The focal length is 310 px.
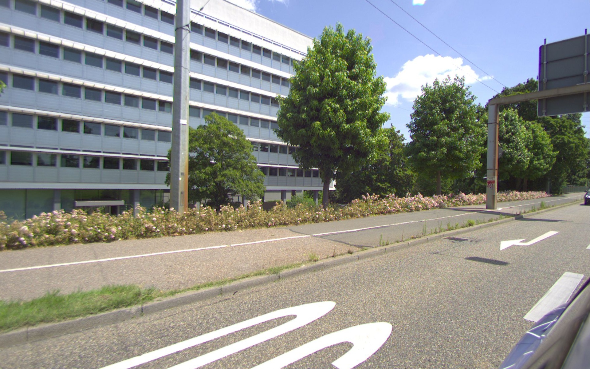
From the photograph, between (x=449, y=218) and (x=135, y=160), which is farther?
(x=135, y=160)

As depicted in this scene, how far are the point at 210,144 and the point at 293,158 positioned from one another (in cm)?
1207

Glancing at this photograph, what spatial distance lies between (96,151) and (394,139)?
3442cm

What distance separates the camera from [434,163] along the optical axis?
748 inches

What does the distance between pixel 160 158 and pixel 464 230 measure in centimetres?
3366

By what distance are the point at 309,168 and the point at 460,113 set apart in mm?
11629

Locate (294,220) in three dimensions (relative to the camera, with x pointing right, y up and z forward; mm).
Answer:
(101, -1214, 9901)

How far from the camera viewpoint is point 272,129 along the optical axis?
1383 centimetres

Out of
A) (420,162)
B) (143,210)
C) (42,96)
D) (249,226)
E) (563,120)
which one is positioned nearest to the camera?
(143,210)

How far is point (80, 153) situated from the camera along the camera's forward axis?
3095 cm

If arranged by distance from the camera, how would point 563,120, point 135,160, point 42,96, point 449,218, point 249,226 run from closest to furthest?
point 249,226, point 449,218, point 42,96, point 135,160, point 563,120

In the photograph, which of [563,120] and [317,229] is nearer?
[317,229]

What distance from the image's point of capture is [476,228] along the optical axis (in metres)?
10.2

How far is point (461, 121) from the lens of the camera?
18.8 metres

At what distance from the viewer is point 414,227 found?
30.7 ft

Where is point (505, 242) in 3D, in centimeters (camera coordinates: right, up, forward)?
(548, -152, 781)

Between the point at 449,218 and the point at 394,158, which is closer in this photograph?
the point at 449,218

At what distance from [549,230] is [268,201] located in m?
51.9

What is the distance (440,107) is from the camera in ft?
62.1

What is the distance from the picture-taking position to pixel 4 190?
28.9 meters

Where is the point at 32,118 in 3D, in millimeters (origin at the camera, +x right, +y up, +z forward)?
(-24241, 5659, 28620)

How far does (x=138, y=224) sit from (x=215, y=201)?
19.3 metres

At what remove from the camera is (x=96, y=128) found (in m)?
31.9
